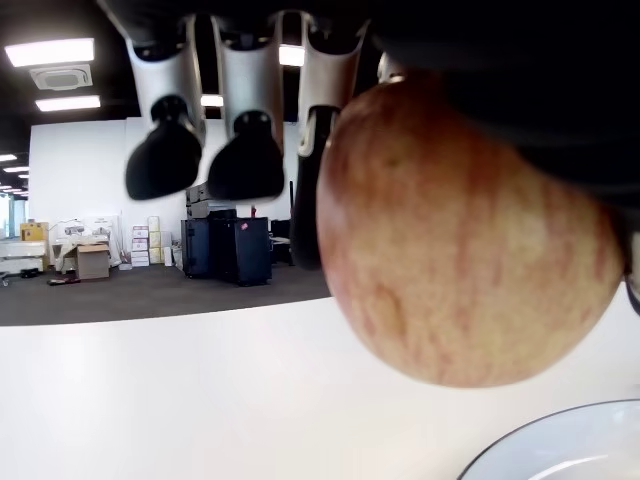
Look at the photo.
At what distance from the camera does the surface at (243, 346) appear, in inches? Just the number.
17.7
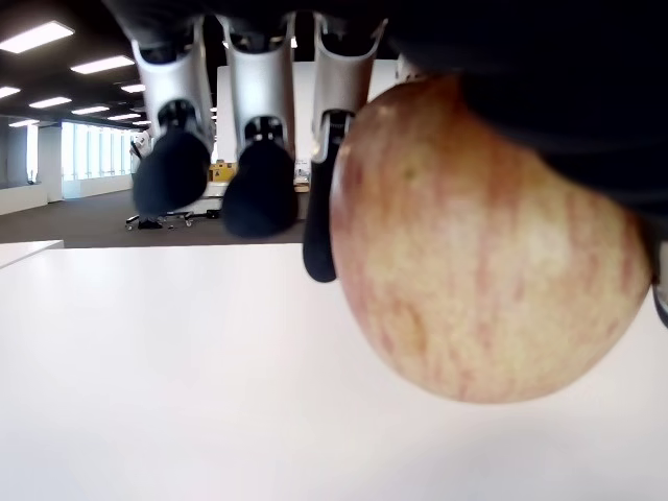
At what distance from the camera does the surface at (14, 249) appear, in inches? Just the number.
21.4
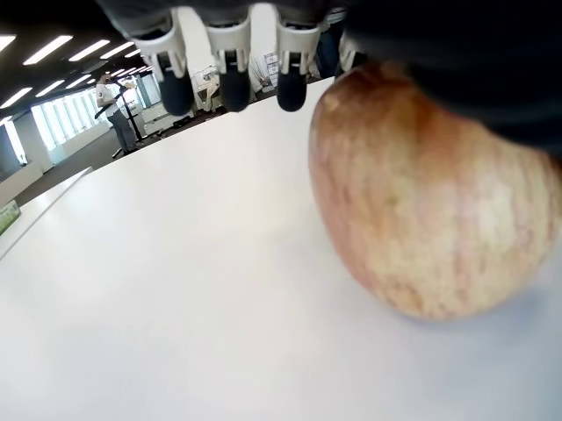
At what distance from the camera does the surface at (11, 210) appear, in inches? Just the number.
20.9
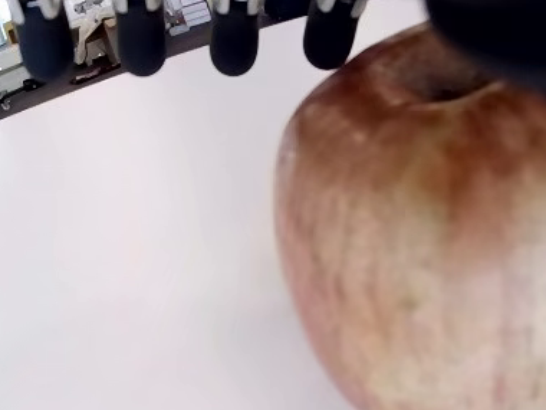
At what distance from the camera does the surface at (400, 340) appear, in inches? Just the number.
3.1
